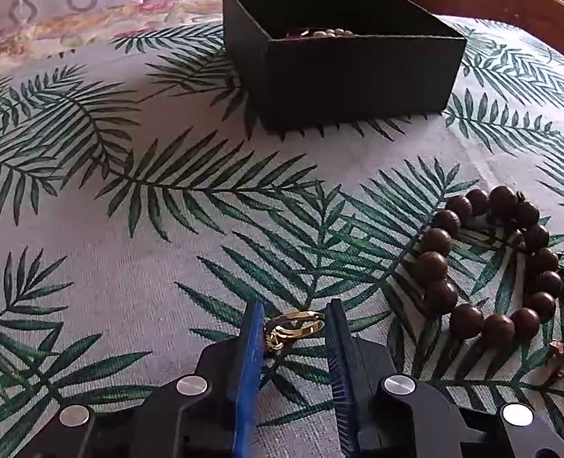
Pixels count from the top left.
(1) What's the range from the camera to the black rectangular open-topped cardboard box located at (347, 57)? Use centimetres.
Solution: 18.6 cm
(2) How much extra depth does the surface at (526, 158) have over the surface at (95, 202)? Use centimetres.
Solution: 3.7 cm
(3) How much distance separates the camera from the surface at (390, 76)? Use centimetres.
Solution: 20.4 cm
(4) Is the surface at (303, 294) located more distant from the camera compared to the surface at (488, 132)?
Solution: No
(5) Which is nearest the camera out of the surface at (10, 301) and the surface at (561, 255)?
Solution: The surface at (10, 301)
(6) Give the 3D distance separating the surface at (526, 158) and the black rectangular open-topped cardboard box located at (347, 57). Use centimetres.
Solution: 13.6 cm
